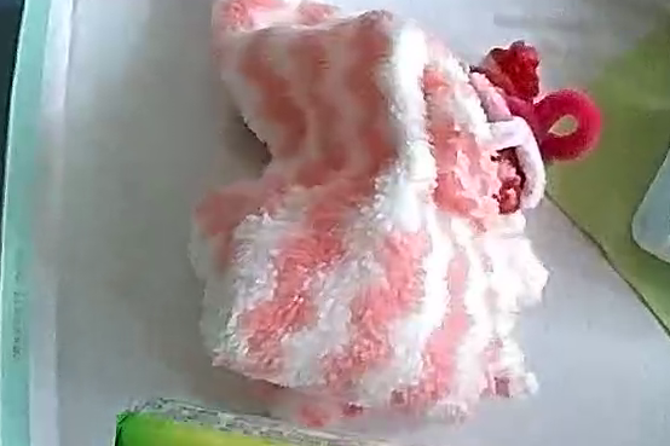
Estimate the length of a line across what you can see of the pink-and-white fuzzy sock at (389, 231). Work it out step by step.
True size ~ 8.6 cm
Endpoints: (374, 414), (408, 20)
Apparent size = sqrt((408 - 374)**2 + (414 - 20)**2) = 395 px
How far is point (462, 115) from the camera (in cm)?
14.9
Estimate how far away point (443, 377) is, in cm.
15.1
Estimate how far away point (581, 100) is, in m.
0.191
